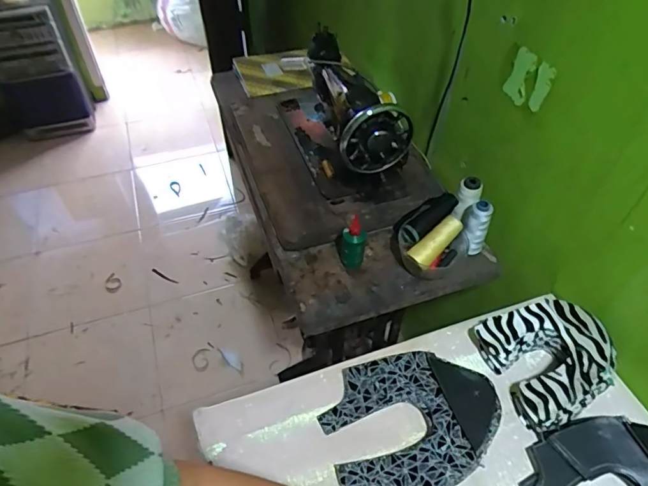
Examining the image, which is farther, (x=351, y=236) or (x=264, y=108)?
(x=264, y=108)

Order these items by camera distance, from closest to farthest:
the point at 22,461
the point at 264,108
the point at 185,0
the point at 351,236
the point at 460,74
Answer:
the point at 22,461
the point at 351,236
the point at 460,74
the point at 264,108
the point at 185,0

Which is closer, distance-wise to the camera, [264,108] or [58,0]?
[264,108]

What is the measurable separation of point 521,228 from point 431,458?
1.513 feet

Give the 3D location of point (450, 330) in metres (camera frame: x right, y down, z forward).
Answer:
(0.205, 0.142, 0.755)

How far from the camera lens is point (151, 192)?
2.10m

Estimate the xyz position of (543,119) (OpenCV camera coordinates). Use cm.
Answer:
(35.7, -20.0, 75.7)

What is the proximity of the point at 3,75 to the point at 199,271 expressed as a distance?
118.4 cm

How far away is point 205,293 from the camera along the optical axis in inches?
66.59

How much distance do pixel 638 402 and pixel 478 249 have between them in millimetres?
334

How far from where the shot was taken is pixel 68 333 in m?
1.55

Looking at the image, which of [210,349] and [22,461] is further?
[210,349]

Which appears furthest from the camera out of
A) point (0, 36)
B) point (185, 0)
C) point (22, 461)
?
point (185, 0)

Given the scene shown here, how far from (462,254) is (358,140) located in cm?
27.8

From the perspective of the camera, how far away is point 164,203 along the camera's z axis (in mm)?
2098

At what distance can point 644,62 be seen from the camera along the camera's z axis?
56.7 cm

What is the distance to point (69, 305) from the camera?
5.286 feet

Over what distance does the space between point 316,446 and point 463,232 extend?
1.450 ft

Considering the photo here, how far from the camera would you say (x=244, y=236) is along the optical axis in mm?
1675

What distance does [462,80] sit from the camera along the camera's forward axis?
88.6cm

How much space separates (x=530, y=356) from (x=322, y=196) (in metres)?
0.48

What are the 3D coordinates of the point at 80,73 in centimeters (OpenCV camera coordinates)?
(-104.8, -72.7, 200.5)

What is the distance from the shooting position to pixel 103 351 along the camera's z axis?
1.53 meters
